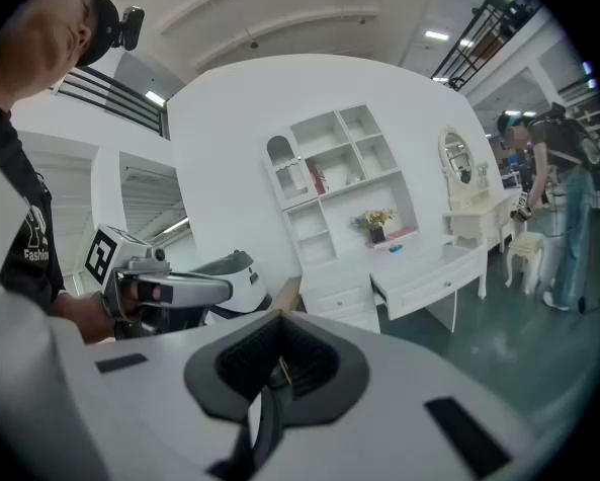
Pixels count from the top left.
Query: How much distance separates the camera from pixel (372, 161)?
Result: About 1.3 m.
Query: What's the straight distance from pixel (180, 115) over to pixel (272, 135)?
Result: About 1.6 m, straight-line.
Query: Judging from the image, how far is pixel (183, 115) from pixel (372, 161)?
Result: 2.4 m
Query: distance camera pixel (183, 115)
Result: It's 1.4 m away.
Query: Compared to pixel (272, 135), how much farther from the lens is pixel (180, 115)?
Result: Looks like 0.3 m.
